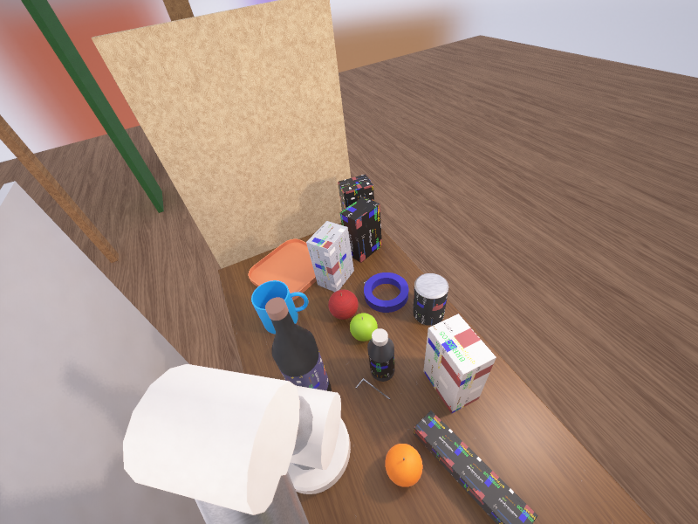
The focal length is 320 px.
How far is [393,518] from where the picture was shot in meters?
0.53

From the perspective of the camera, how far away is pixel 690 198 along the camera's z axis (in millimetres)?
2032

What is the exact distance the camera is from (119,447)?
634 millimetres

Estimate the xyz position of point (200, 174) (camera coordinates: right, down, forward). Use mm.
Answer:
(-425, -250, 926)

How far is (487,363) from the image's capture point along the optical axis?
1.717 ft

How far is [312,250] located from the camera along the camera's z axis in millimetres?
793

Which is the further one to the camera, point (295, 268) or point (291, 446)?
point (295, 268)

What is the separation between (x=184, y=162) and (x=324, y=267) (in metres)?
0.49

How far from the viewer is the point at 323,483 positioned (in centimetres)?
54.0

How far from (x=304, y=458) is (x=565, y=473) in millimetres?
440

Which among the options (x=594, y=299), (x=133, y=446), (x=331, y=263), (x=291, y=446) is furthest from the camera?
(x=594, y=299)

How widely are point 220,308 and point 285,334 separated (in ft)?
4.83

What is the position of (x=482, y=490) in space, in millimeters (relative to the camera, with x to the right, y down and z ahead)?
(210, 357, 508)

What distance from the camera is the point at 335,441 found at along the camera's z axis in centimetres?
52.4

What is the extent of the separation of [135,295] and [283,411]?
2.08 m

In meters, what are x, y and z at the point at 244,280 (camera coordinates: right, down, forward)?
(-0.303, 0.054, 0.942)

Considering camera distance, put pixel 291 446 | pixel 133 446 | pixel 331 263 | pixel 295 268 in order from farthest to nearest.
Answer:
pixel 295 268
pixel 331 263
pixel 291 446
pixel 133 446

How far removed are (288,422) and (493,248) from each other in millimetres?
1858

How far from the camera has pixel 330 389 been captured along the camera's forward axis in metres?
0.67

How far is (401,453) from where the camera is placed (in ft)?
1.76

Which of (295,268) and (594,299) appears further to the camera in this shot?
(594,299)

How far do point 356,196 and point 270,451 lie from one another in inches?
29.18

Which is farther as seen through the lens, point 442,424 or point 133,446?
point 442,424
